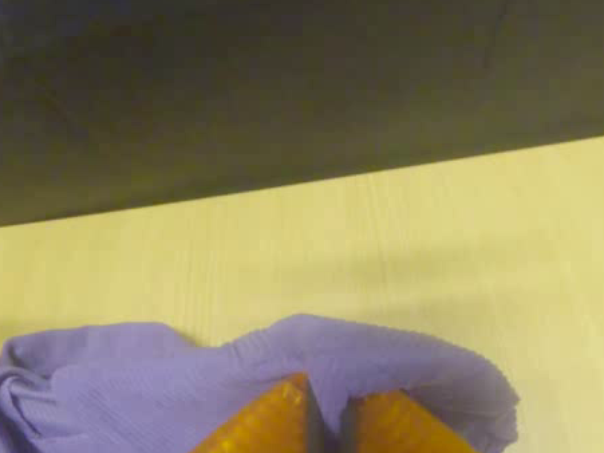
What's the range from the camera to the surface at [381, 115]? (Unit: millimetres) about 302 mm
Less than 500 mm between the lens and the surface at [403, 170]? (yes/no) yes
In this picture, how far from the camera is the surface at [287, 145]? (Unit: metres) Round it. about 0.33 m
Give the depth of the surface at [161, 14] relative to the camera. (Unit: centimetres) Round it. about 22 cm
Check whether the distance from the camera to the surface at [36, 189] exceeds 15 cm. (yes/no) yes
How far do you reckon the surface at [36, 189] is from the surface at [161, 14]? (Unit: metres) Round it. about 0.25 m
